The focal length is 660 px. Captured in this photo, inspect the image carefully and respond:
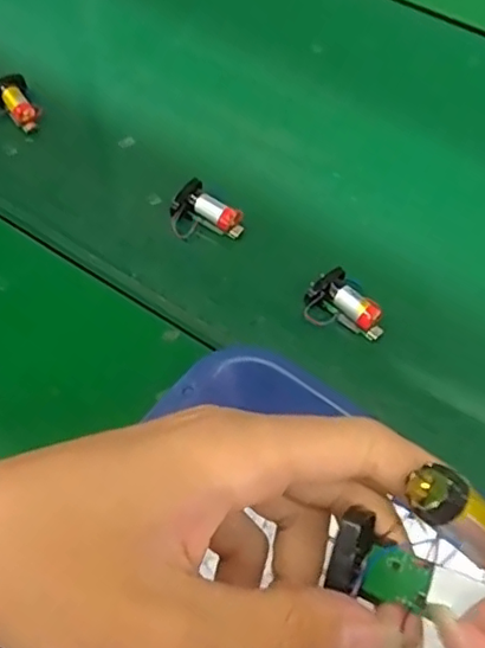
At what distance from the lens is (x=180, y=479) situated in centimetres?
16.0

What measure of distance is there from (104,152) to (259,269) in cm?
16.9

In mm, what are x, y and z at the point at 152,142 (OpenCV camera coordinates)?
(-73, -146, 534)

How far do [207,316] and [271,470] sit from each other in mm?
272

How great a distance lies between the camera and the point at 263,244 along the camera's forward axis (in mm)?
466

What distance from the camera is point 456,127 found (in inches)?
21.60

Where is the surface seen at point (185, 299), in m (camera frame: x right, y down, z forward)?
(-0.038, -0.017, 0.442)

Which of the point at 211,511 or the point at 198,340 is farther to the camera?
the point at 198,340

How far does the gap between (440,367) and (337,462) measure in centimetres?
26.5

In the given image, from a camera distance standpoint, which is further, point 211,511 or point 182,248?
point 182,248

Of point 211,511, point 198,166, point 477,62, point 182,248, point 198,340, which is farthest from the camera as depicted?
point 477,62

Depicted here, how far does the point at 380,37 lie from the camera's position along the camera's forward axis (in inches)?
23.25

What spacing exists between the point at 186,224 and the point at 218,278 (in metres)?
0.05

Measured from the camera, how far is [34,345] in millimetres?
418

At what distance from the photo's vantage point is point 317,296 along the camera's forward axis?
17.01 inches

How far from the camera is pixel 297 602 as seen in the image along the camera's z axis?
17.0 cm

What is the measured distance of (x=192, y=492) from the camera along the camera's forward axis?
0.522 ft

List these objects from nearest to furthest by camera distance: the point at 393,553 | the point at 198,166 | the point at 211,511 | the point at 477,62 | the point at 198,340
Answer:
1. the point at 211,511
2. the point at 393,553
3. the point at 198,340
4. the point at 198,166
5. the point at 477,62

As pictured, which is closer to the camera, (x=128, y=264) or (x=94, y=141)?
(x=128, y=264)

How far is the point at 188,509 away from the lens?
0.16 meters

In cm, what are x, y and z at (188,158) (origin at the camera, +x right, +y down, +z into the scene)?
(-4.2, -13.0, 52.1)

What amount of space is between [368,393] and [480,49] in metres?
0.36

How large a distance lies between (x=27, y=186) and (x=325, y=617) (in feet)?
1.43
